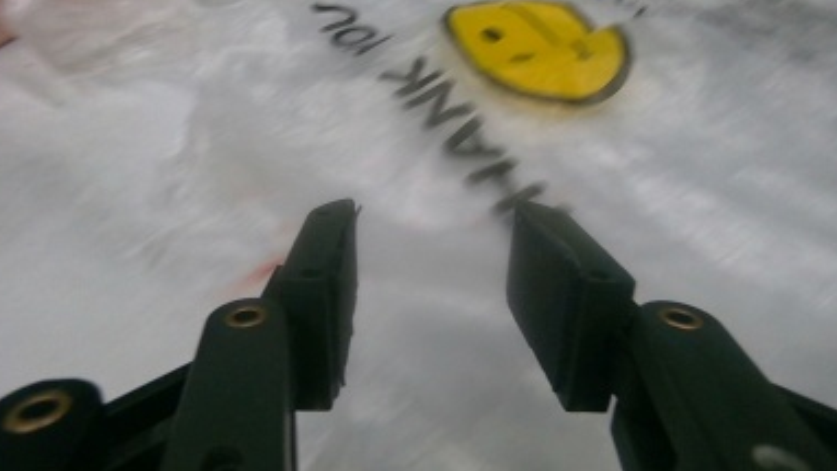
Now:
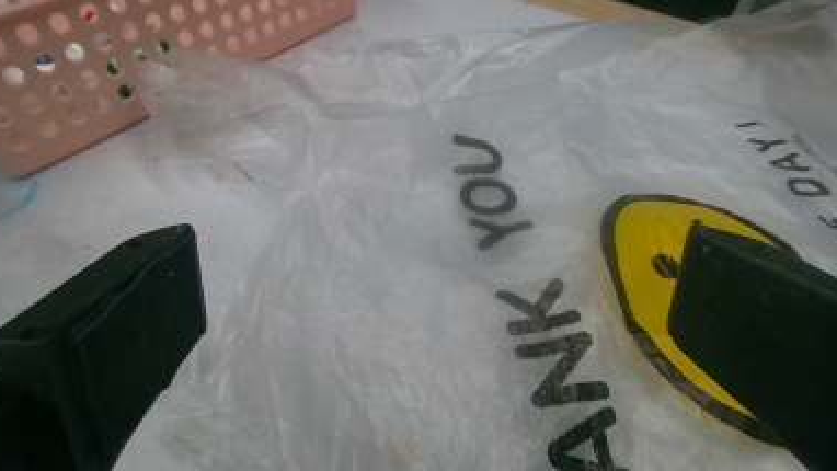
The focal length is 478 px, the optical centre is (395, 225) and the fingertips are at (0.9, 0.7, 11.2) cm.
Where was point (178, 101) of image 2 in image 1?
[50, 25]
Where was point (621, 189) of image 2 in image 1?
[449, 5]
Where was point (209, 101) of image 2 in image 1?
[82, 22]
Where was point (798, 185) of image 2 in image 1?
out of view
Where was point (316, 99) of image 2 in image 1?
out of view
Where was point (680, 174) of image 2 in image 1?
out of view
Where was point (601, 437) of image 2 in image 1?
[475, 134]
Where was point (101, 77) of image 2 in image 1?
out of view
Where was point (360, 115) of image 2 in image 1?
[230, 1]
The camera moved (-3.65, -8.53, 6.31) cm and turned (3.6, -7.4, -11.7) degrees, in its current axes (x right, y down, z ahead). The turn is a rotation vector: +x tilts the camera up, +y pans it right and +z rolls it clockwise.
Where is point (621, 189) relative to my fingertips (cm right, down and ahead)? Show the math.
Match in image 1: (449, 5)
Lens distortion: small
Corrected for the turn = (449, 5) rotated by (-3.6, 7.4, 11.7) degrees = (551, 56)
Shift in y = 56 - 189 = -133 px
Pixels from centre = 56 - 225 = -169 px
Depth = (focal length * move down - pixels from centre * move ahead) / shift = (478 * (-8.53) - (-169) * 6.31) / (-133) = (-4077.34 - (-1066.39)) / (-133) = -3010.95 / (-133) = 22.6 cm
Right of the camera = (x - centre x) * depth / focal length = (621 - 395) * 22.6 / 478 = 10.7 cm
Down from the camera = (y - centre y) * depth / focal length = (189 - 225) * 22.6 / 478 = -1.7 cm
From the fingertips = (right, down, depth) - fingertips = (10.7, -1.7, 22.6) - (0.9, 0.7, 11.2) = (9.8, -2.4, 11.4) cm
Between the fingers? no
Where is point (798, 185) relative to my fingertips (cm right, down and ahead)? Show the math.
Match in image 1: out of view, so can't triangulate
Estimated depth ~ 23.4 cm
Right of the camera ~ 19.9 cm
Down from the camera ~ -2.0 cm
From the fingertips = (right, down, depth) - fingertips = (19.9, -2.0, 23.4) - (0.9, 0.7, 11.2) = (19.0, -2.7, 12.2) cm
Between the fingers? no
